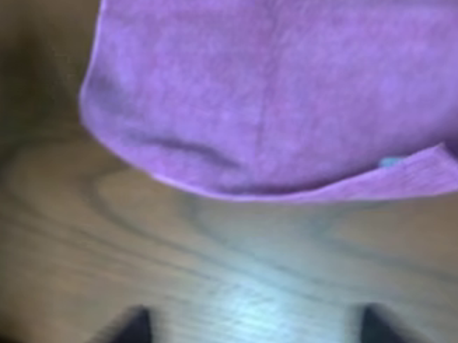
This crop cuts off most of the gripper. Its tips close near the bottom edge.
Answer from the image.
For a student exercise: find the displacement, in the gripper frame, from the fingertips to the cloth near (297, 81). 2.9 centimeters to the right, 0.2 centimeters up and 22.5 centimeters forward, gripper frame.
